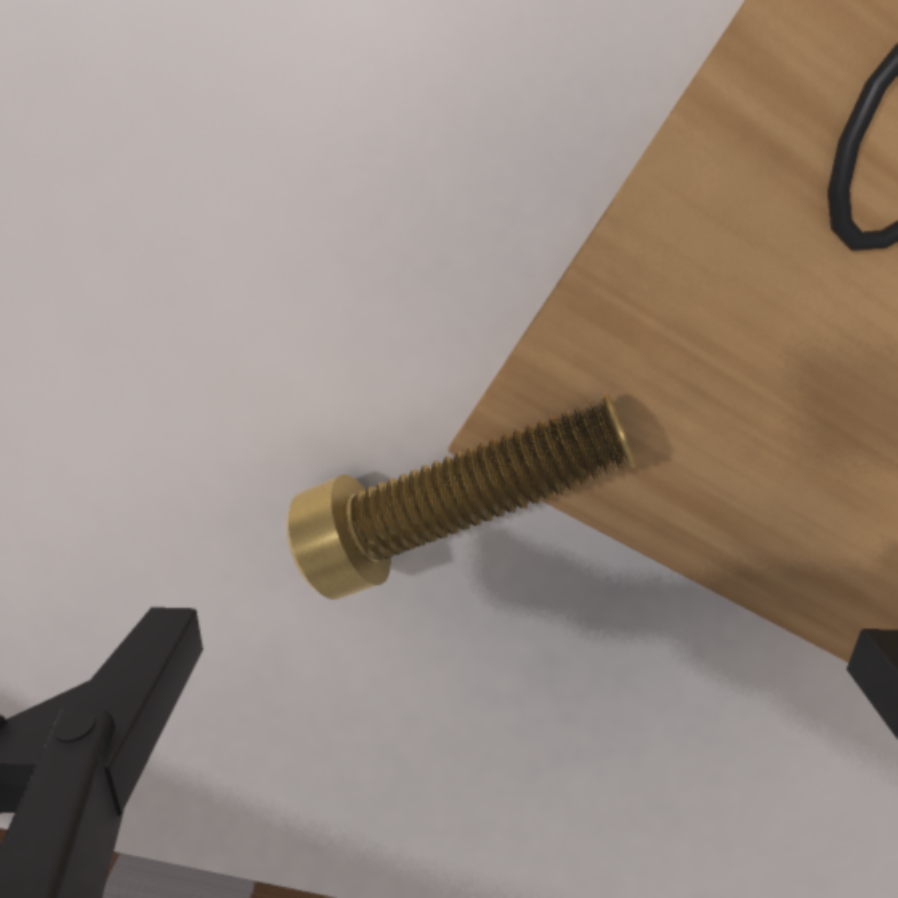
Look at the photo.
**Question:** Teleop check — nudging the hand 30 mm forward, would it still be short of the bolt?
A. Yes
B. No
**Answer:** A

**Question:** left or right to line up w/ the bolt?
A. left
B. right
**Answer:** A

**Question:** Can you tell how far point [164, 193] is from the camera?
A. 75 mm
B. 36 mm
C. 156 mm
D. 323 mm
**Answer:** C

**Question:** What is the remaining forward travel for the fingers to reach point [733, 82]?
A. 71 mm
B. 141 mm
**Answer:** A

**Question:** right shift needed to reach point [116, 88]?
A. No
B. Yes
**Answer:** A

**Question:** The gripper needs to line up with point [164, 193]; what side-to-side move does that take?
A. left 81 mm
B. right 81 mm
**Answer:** A

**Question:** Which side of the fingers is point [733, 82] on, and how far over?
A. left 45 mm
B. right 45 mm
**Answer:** B

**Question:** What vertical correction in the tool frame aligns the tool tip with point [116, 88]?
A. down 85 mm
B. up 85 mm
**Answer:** B

